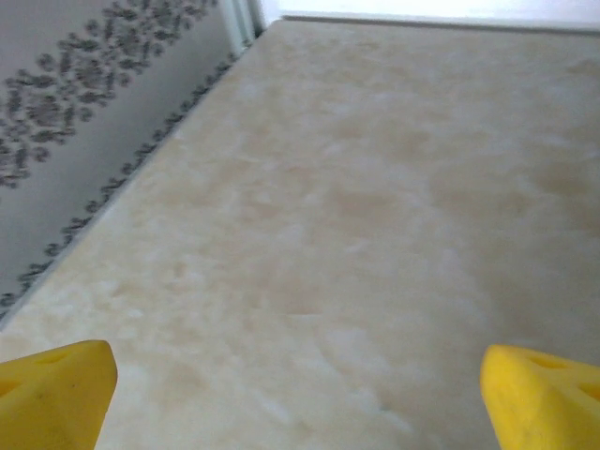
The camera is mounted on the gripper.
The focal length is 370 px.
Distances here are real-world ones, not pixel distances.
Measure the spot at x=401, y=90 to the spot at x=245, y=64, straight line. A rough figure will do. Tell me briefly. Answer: Close to 8 inches.
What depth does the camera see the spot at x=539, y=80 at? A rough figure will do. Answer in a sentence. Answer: I'd estimate 13 inches.
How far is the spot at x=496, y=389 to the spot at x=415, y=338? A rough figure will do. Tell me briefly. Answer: Around 6 inches.
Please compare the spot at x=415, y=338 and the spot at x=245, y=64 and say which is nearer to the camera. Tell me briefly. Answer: The spot at x=415, y=338, by the look of it.
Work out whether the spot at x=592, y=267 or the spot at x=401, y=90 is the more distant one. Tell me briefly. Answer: The spot at x=401, y=90, I'd say.
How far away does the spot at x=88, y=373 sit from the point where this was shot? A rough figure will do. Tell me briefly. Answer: About 3 inches from the camera.
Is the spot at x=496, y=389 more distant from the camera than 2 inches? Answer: Yep
